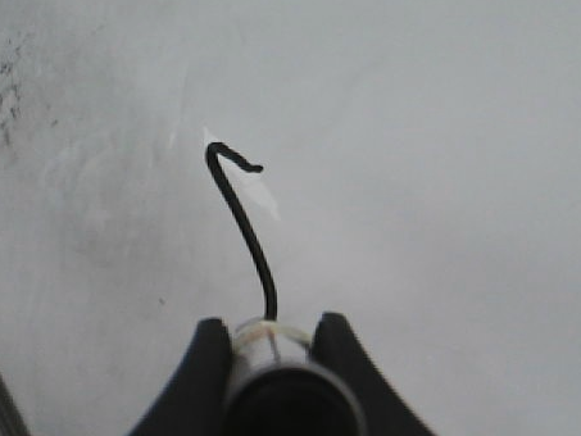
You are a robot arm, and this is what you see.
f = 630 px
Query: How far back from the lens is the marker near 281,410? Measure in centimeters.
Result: 8.1 centimetres
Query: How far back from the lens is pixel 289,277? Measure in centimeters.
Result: 20.3 centimetres
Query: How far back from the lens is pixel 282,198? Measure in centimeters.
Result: 21.0 centimetres
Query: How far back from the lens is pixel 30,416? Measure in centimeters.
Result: 23.0 centimetres
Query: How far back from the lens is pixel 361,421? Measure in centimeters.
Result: 8.1 centimetres
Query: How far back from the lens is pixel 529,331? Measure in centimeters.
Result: 17.2 centimetres
